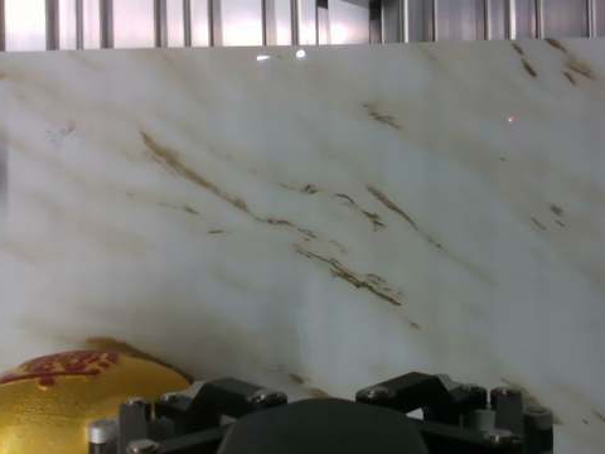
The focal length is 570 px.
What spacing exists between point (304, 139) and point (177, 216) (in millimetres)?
111

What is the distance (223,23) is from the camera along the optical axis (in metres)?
0.43

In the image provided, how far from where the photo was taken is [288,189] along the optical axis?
1.400 ft

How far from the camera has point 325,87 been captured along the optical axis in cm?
42.5

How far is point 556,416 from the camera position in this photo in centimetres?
42.0

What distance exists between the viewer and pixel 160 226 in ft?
1.41

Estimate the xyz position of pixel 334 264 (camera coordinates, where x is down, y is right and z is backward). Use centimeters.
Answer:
(2.8, 2.4, -42.6)

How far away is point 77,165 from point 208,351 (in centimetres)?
16.8

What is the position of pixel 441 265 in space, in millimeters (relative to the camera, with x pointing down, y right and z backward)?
(29, 105, -423)

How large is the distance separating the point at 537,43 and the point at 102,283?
1.214 ft

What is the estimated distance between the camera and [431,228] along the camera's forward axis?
423mm

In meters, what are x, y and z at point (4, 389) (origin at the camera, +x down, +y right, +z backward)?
(0.094, -0.172, -0.341)

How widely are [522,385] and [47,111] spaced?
1.336 feet

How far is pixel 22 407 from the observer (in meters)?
0.33

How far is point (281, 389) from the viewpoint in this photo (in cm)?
42.9

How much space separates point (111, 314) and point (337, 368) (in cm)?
17.3

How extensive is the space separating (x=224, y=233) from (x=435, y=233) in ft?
0.52

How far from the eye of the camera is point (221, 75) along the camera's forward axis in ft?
1.40
